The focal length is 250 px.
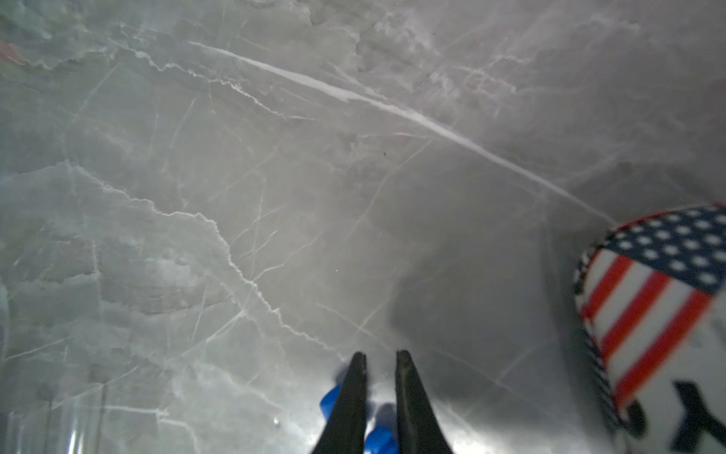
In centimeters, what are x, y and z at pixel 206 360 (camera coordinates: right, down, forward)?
(-9.1, 7.1, 13.7)

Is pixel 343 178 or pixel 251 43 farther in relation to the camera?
pixel 251 43

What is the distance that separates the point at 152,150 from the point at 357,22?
149 mm

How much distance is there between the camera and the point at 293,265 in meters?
0.130

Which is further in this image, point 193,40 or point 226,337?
point 193,40

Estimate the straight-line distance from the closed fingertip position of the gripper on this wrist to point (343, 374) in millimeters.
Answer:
31

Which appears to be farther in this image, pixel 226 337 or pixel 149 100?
pixel 149 100

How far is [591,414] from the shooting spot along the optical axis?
0.304ft

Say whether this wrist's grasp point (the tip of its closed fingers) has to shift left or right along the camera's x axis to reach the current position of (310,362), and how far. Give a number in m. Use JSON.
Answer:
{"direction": "left", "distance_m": 0.031}

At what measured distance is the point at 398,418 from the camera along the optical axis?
82 millimetres

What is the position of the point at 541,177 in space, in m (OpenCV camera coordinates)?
(0.069, -0.017, 0.105)

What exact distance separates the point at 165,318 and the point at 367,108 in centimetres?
16.1

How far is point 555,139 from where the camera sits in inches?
4.12

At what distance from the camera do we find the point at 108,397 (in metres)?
0.153

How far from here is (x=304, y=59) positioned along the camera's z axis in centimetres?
14.0

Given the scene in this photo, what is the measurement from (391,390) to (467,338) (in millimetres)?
39

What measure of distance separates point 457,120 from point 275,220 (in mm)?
101

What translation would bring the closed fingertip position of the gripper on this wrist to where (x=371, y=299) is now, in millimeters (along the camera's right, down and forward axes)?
(-2, -17, 22)

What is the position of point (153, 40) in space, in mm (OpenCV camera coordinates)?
(-152, -116, 174)

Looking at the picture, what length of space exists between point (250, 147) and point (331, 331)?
0.342 ft

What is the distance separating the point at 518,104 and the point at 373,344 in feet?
0.385

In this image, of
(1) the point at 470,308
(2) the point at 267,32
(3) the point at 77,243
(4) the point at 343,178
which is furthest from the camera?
(3) the point at 77,243

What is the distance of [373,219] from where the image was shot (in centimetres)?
12.1

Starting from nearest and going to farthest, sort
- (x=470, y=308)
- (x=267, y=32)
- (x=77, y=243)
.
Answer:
(x=470, y=308) → (x=267, y=32) → (x=77, y=243)

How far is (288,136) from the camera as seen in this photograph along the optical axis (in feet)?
0.453

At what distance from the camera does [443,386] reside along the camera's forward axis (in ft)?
0.348

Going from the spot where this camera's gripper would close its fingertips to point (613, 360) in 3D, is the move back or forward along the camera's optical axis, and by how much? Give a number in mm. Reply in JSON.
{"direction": "back", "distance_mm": 20}
